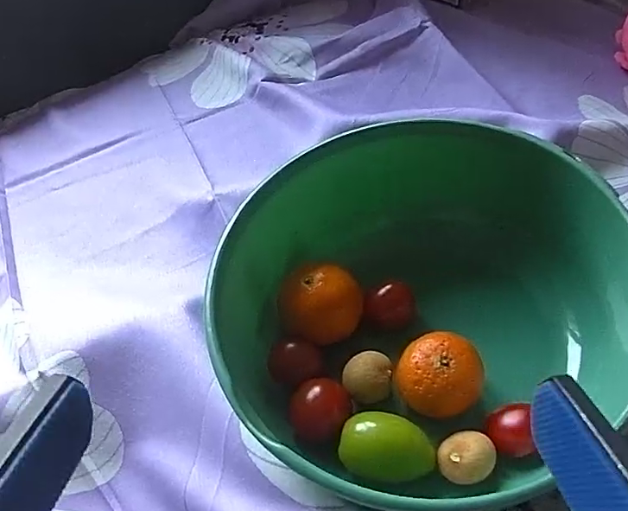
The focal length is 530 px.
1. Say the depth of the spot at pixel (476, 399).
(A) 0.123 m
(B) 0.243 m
B
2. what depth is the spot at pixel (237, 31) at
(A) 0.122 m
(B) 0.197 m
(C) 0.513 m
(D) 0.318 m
C
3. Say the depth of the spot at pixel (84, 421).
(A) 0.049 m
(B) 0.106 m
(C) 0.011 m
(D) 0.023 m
B
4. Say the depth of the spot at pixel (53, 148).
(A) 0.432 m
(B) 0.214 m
A
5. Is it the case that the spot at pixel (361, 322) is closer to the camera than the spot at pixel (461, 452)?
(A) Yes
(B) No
B
